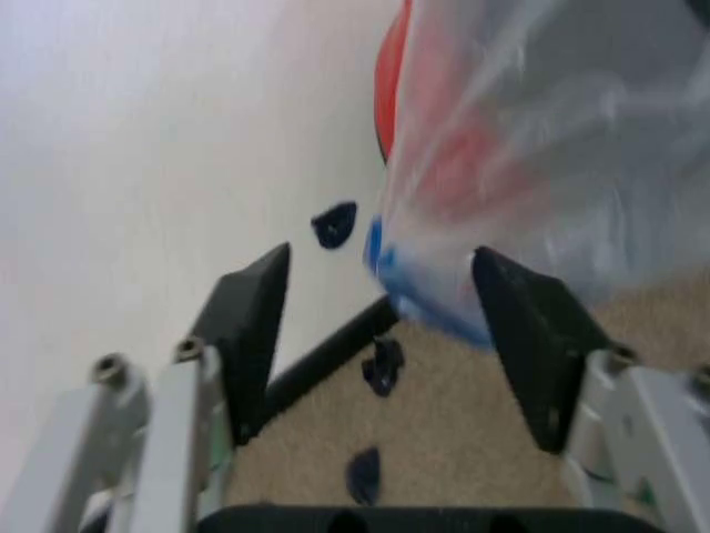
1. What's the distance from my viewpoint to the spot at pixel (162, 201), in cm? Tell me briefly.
Depth: 37.3 cm.
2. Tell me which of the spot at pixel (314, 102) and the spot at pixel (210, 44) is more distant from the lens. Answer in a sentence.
The more distant is the spot at pixel (314, 102).
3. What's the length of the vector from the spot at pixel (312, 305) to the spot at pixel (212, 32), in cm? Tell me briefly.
Estimated: 27.9 cm.
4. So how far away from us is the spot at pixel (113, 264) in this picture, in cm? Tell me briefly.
Approximately 37.2 cm.
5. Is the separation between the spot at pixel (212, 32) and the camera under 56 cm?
Yes
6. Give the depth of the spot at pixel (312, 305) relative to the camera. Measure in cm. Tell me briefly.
Approximately 51.2 cm.
